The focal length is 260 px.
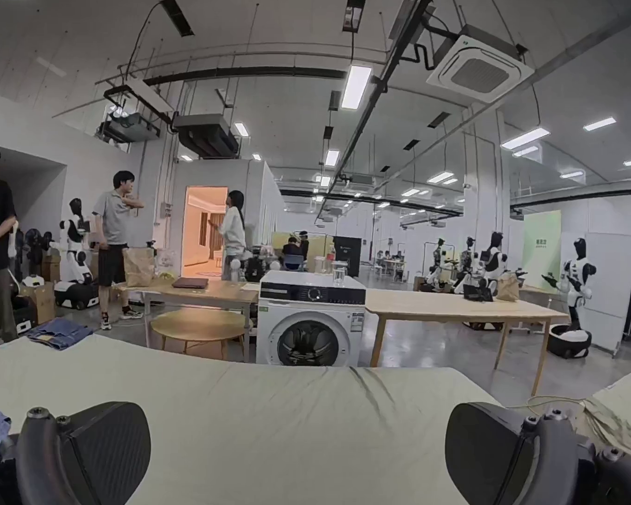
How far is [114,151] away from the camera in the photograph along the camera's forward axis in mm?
4497

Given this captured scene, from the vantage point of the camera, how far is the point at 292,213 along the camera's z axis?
26.329 feet

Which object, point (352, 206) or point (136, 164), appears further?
point (352, 206)

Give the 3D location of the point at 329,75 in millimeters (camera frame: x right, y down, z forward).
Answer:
(242, -2635, 3397)

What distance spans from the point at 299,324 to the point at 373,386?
642mm

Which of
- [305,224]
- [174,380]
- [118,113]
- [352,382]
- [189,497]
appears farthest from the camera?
[305,224]

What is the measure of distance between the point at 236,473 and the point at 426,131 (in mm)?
9315

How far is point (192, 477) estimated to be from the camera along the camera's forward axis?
1.161ft

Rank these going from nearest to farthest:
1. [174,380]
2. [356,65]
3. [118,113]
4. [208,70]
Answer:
1. [174,380]
2. [356,65]
3. [208,70]
4. [118,113]

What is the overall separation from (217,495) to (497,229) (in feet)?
23.056

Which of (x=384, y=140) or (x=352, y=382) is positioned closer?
(x=352, y=382)

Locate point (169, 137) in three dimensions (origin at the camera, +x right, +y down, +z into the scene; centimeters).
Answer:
(-349.7, -289.7, 547.7)

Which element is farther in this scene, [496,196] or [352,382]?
[496,196]

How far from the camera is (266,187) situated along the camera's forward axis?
22.285 feet

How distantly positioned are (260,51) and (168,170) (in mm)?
3749

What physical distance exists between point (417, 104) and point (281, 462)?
7796 millimetres

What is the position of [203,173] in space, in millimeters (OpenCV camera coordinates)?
(-2785, -2033, 6099)

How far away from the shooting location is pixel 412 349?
112.97 inches

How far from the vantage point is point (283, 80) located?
5655 mm

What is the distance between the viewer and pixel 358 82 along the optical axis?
3264 mm

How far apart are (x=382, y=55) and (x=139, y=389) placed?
492.0 centimetres

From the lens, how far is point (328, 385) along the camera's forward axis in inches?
33.09

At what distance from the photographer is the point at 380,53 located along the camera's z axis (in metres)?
3.461
